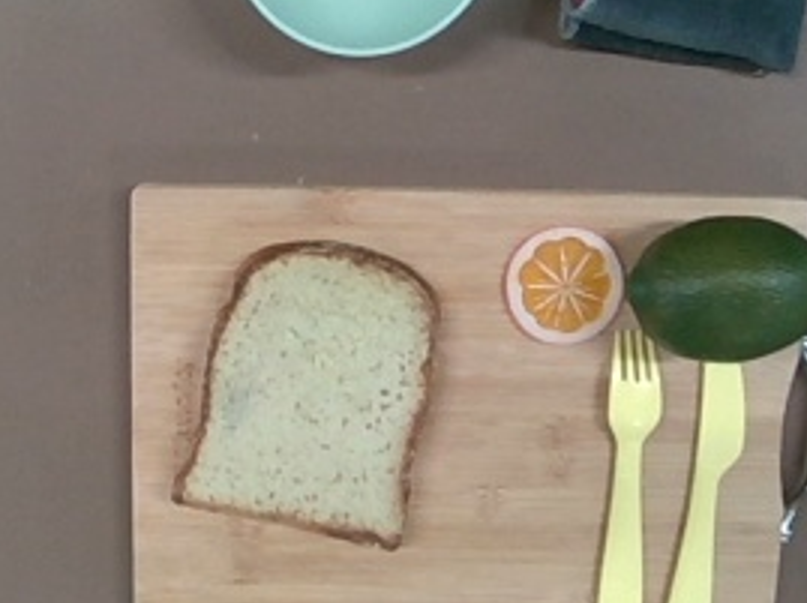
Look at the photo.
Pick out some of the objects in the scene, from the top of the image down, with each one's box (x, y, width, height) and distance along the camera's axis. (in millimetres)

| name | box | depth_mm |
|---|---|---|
| orange slice | [504, 228, 120, 117] | 567 |
| bread slice | [174, 240, 264, 309] | 579 |

